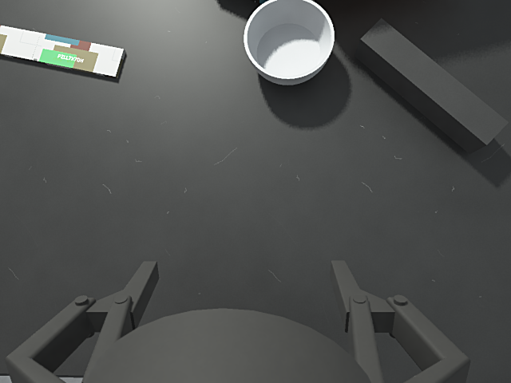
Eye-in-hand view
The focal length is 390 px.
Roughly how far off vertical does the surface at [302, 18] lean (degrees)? about 22°
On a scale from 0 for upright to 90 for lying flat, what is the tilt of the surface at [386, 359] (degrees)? about 90°
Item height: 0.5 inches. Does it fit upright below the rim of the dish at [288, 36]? yes
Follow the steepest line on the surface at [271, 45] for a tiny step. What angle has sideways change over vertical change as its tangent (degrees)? about 90°
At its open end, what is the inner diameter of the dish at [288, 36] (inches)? about 2.1 inches
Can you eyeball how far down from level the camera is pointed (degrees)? about 80°
